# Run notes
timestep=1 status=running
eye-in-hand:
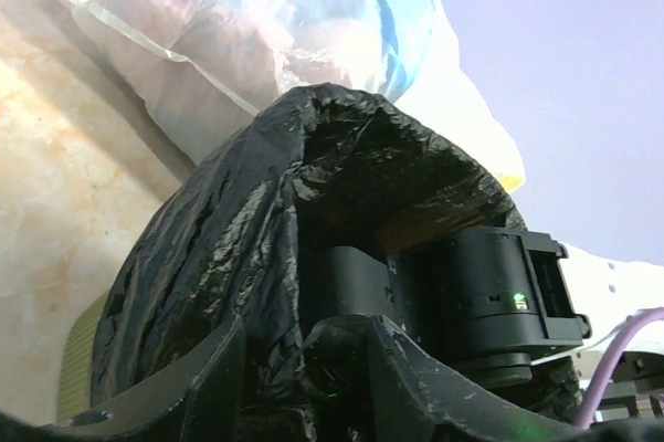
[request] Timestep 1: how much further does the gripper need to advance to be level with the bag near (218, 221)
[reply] 3.4 centimeters along the approach axis.
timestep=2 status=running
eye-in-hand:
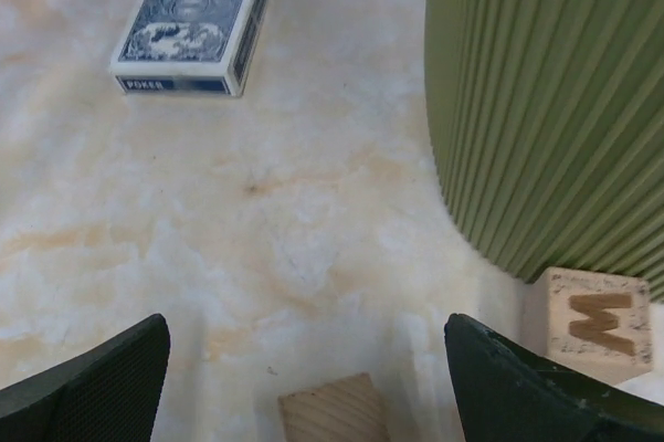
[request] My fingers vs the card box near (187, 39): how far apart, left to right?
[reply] 6.0 centimeters to the left, more or less.
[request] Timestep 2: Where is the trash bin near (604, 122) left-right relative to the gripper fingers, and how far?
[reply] I'd say 6.4 centimeters to the right.
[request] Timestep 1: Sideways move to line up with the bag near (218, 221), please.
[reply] About 3.0 centimeters to the left, I think.
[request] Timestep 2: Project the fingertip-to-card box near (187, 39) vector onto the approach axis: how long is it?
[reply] 15.6 centimeters along the approach axis.
